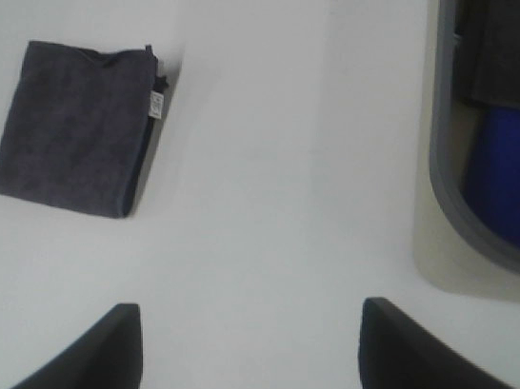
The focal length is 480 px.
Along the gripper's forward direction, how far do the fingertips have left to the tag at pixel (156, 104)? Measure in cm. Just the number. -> 37.5
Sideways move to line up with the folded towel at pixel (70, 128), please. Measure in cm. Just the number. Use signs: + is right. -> -16.7
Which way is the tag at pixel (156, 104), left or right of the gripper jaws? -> left
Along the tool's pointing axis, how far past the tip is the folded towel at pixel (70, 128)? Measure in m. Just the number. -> 0.376
